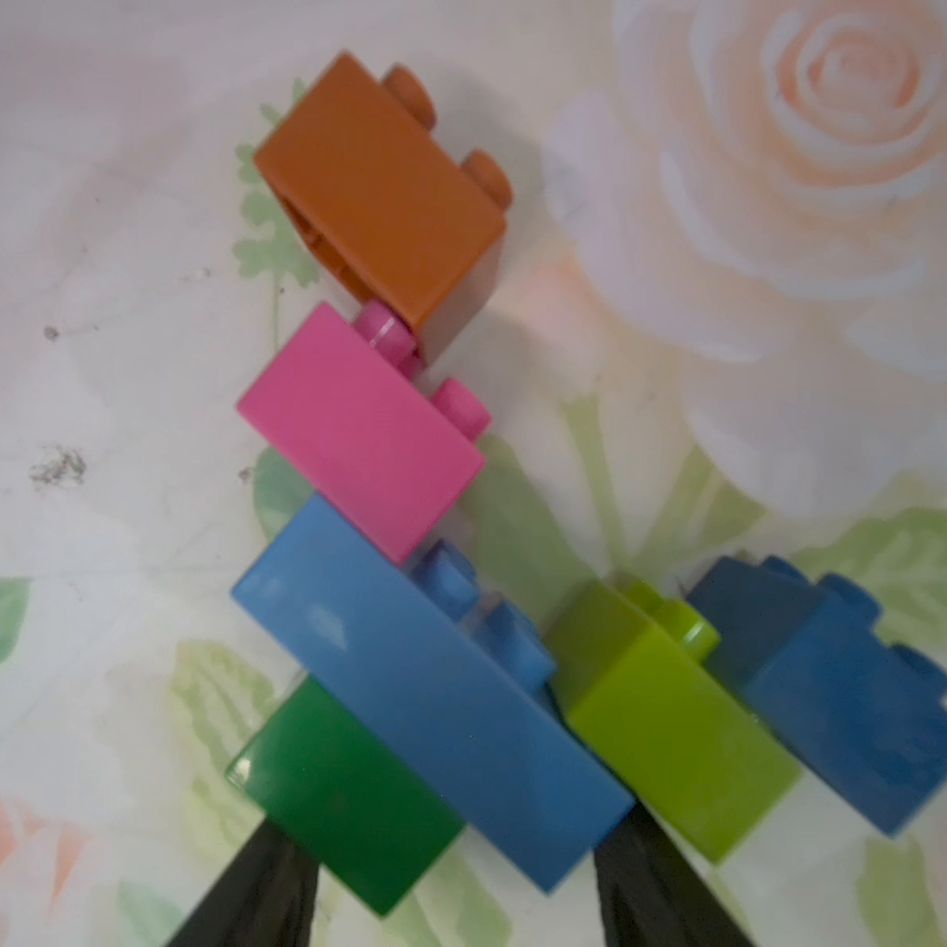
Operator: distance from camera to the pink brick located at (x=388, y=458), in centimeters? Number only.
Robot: 7.5
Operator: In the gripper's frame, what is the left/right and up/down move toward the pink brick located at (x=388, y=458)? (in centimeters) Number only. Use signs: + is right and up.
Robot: (-1.0, 5.8)
